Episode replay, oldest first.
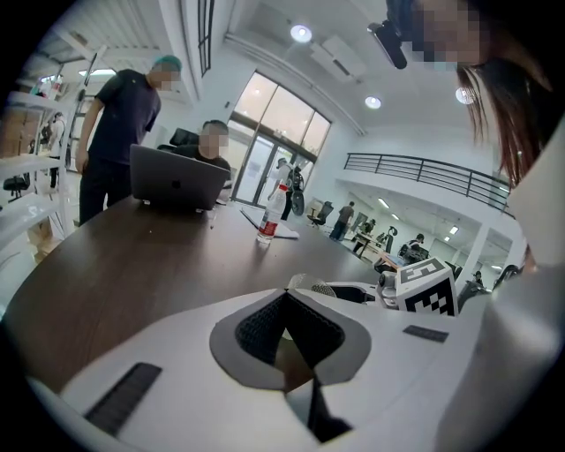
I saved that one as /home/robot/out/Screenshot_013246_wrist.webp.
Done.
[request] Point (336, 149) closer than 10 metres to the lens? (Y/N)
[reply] Y
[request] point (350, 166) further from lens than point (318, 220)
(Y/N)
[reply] Y
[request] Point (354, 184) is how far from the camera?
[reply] 5.08 metres from the camera.
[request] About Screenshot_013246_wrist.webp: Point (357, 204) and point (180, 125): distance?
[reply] I get 7.96 metres.
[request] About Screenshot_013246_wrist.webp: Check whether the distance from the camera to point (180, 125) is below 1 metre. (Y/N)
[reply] N
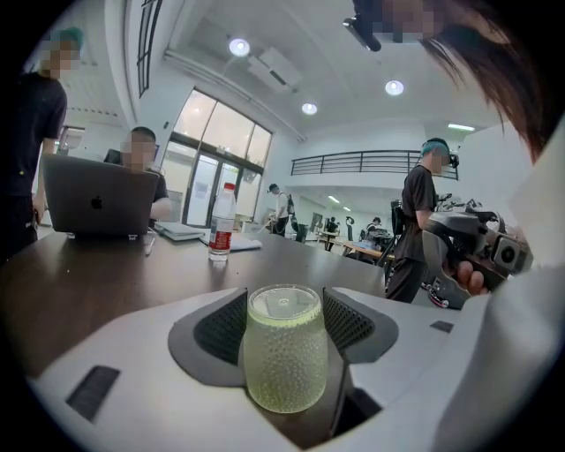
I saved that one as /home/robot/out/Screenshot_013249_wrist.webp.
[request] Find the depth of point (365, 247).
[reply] It's roughly 1.29 metres from the lens.
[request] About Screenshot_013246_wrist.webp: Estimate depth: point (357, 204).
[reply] About 6.63 metres.
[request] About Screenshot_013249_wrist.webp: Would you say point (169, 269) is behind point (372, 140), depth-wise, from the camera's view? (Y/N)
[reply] N
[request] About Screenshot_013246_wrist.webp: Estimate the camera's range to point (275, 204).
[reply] It's 0.46 metres away.
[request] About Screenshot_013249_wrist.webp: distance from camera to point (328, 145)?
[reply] 4.94 metres.
